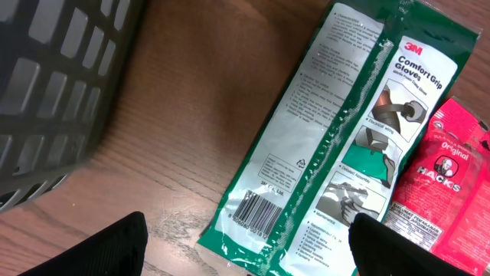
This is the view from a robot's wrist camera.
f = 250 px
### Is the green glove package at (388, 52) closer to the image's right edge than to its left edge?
Yes

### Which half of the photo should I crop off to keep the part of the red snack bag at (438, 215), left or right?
Left

